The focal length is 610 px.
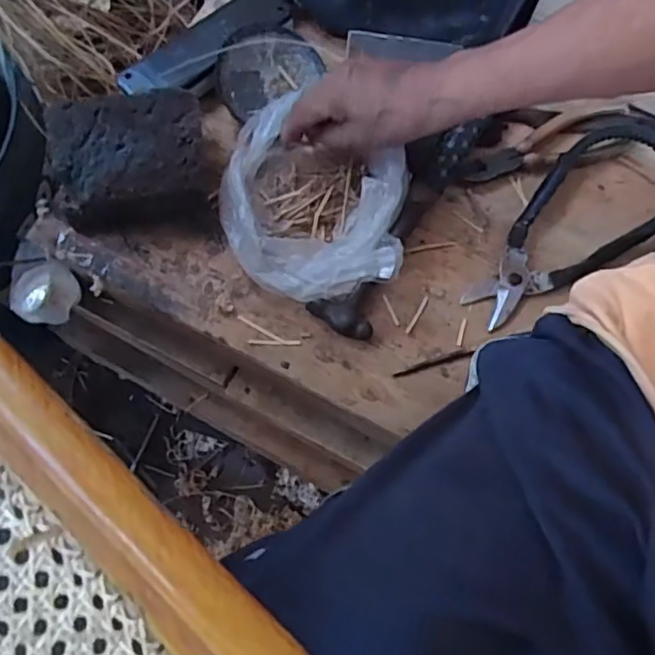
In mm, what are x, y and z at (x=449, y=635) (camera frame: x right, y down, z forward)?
(53, 134, 269)

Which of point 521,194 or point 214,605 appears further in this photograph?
point 521,194

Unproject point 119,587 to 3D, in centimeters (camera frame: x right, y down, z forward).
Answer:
(-8.7, 10.9, 25.5)

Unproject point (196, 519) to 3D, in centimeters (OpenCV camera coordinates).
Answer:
(-15.4, 22.5, 71.6)

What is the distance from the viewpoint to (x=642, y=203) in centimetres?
53.1

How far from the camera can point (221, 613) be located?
0.24 meters

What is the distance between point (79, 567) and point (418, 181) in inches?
14.65

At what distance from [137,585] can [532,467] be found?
19.1 cm

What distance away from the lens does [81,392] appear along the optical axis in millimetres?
775

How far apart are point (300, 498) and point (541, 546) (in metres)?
0.48

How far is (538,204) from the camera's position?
50.4 cm

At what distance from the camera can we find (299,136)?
0.48 metres

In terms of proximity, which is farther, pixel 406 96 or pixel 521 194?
pixel 521 194

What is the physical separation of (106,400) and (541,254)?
1.827 ft

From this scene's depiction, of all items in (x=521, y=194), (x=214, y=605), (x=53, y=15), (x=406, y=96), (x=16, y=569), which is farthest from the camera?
(x=53, y=15)

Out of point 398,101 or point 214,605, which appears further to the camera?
point 398,101

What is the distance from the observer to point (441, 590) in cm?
27.6

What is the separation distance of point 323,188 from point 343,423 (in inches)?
7.89

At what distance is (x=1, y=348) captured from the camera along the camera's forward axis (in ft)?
0.93

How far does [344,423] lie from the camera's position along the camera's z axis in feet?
1.73

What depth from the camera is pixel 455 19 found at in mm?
531

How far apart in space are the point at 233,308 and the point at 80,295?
153 mm

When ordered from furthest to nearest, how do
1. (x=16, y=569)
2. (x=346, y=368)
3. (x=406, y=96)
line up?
(x=346, y=368) → (x=406, y=96) → (x=16, y=569)
